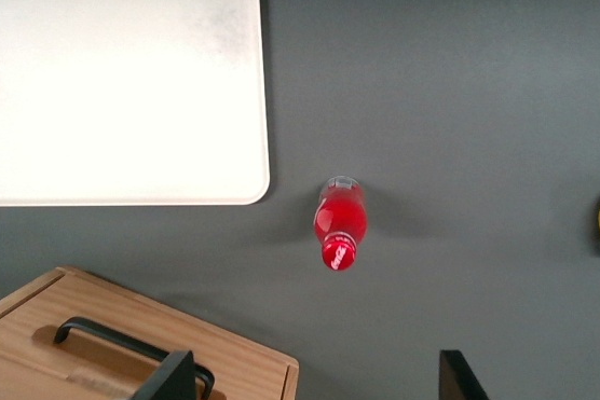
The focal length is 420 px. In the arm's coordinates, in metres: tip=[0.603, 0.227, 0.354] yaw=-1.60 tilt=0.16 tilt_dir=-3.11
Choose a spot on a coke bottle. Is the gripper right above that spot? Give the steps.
Coke bottle: pixel (341, 224)
Going straight down, the gripper lands at: (328, 175)
Error right in the image ≈ 0.014 m
Error up in the image ≈ -0.018 m
Image right, in the arm's axes = (cos(yaw), sin(yaw)) = (cos(-1.60), sin(-1.60)) = (-0.029, -1.000)
Image up, in the arm's axes = (-sin(yaw), cos(yaw)) = (1.000, -0.029)
Move = error right · image right + error up · image up = 0.014 · (-0.029, -1.000) + (-0.018) · (1.000, -0.029) = (-0.018, -0.013) m
Target = tip + move = (0.603, 0.227) + (-0.018, -0.013) = (0.585, 0.214) m
Distance to move = √((-0.018)² + (-0.013)²) = 0.022 m
Lined up (within 0.02 m)? 0.022 ≥ 0.02, so no
